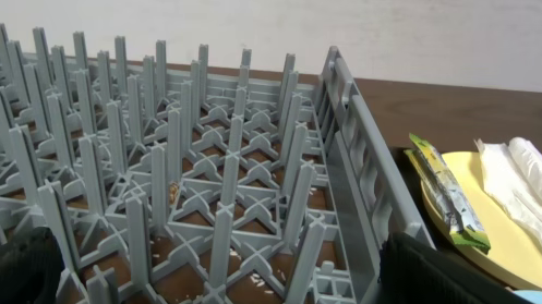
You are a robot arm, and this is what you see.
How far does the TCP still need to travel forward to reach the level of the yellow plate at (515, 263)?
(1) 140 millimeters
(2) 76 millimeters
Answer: 1
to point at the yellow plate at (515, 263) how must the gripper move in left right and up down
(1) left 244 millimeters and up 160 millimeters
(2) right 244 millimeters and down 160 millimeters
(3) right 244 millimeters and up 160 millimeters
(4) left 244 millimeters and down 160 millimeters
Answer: 2
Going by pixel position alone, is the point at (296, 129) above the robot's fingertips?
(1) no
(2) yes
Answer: 2
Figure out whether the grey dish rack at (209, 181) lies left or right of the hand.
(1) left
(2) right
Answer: 1
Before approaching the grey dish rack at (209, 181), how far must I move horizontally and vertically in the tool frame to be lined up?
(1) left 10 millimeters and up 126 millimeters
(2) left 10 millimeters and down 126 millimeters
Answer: 2
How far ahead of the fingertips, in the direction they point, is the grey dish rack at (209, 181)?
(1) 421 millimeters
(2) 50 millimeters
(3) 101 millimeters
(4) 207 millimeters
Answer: 4
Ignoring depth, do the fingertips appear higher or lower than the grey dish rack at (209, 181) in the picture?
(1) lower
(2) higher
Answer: 1
